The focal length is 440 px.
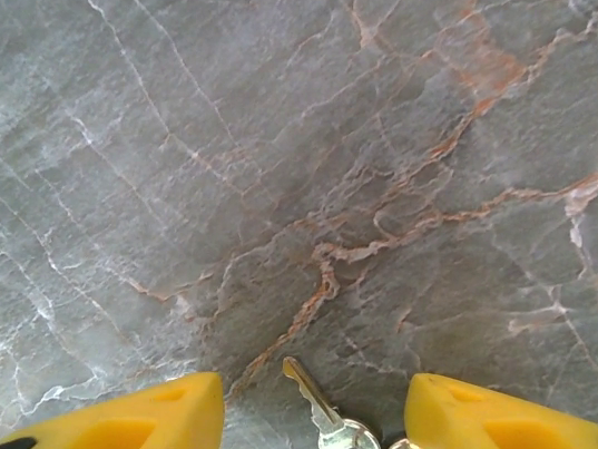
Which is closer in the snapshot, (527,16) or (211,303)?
(527,16)

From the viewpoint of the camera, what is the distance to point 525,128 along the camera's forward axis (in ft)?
0.251

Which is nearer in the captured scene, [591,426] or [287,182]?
[591,426]

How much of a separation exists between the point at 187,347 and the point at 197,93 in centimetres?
5.5

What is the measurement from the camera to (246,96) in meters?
0.086

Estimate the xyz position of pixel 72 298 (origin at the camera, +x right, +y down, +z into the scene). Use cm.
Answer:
(-5.2, 1.7, 10.2)

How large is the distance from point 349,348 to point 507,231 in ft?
0.129

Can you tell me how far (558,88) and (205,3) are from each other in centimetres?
6.7

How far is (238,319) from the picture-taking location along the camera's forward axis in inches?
3.72

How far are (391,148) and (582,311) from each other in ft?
0.157

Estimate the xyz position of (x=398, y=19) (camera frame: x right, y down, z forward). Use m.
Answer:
(0.018, -0.037, 0.078)

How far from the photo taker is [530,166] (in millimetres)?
77

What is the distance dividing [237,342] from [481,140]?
2.54 inches

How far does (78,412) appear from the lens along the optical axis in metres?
0.074

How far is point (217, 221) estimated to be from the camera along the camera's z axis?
0.300 ft

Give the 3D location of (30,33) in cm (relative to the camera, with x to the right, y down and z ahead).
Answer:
(-5.6, -4.0, 9.3)

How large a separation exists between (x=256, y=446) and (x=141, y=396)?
3.3cm

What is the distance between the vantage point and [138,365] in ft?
0.333

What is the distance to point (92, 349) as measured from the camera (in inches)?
4.07

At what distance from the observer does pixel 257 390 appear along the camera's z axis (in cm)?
9.7

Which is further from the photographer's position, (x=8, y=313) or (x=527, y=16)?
(x=8, y=313)
